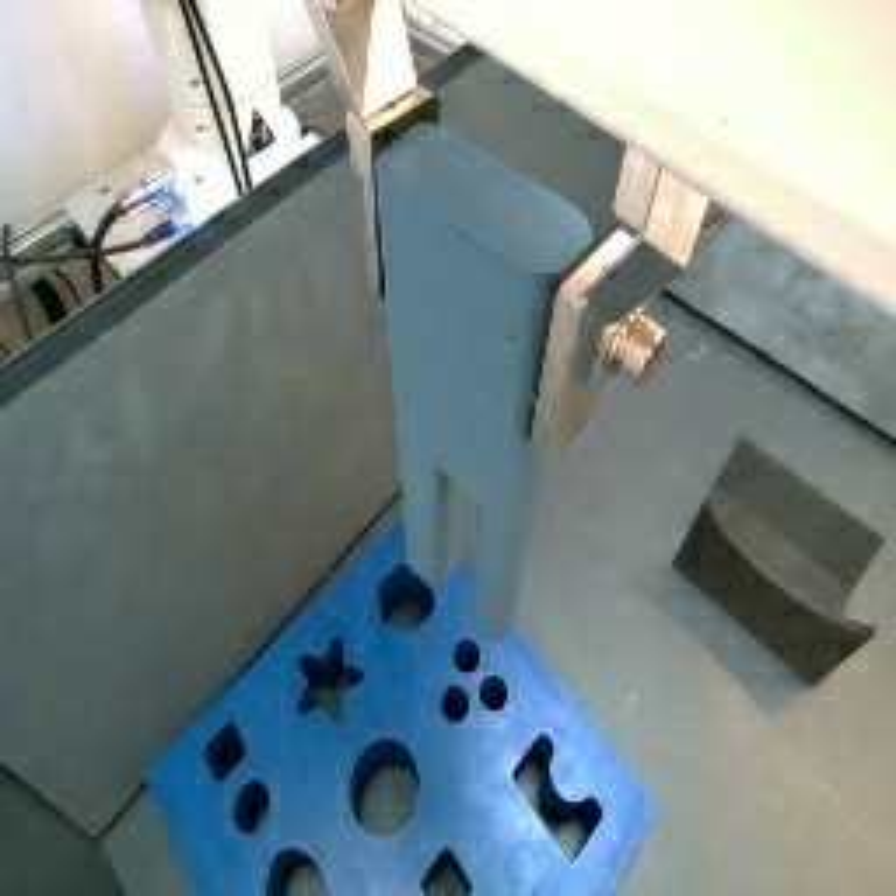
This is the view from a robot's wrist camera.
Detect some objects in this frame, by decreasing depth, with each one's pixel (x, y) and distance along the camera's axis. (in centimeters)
1. dark gray curved block: [785, 561]; 45.6 cm
2. blue board with holes: [383, 743]; 36.0 cm

